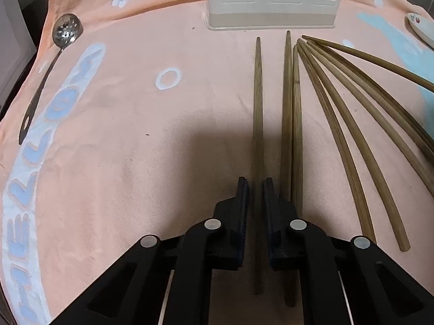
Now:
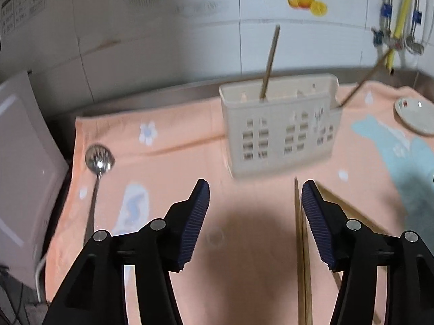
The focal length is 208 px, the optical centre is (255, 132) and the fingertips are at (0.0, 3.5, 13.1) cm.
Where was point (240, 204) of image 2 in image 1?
[212, 47]
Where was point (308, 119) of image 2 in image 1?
out of view
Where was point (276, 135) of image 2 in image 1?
out of view
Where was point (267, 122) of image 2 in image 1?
out of view
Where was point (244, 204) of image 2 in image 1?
[218, 47]
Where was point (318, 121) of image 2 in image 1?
out of view
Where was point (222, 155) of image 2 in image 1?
[201, 10]
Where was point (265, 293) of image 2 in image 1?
[224, 156]
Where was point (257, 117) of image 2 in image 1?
out of view
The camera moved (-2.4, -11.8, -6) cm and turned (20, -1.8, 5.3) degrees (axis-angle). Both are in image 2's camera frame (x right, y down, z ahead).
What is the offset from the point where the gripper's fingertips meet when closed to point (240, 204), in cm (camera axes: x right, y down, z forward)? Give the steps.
Same point in image 1: (212, 47)
Lens distortion: too large to triangulate
Estimated depth ≈ 29.3 cm
Right of the camera ≈ -2.3 cm
Down from the camera ≈ 10.7 cm
From the fingertips = (right, down, depth) - fingertips = (-2.3, 10.7, 29.3) - (0.0, 3.5, 13.1) = (-2.3, 7.2, 16.2) cm
Between the fingers? no
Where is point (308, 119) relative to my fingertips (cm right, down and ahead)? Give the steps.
Same point in image 1: out of view, so can't triangulate
Estimated depth ≈ 29.0 cm
Right of the camera = (x - centre x) * depth / focal length = (308 - 255) * 29.0 / 208 = 7.4 cm
Down from the camera = (y - centre y) * depth / focal length = (119 - 132) * 29.0 / 208 = -1.8 cm
From the fingertips = (right, down, depth) - fingertips = (7.4, -1.8, 29.0) - (0.0, 3.5, 13.1) = (7.4, -5.3, 15.9) cm
Between the fingers? no
